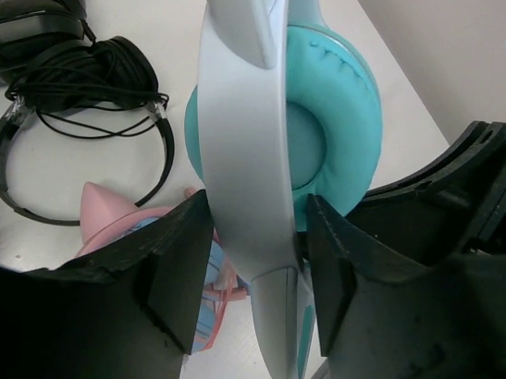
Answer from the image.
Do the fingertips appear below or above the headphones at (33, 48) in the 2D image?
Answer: Below
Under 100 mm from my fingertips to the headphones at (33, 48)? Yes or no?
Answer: No
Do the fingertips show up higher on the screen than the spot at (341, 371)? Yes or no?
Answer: Yes
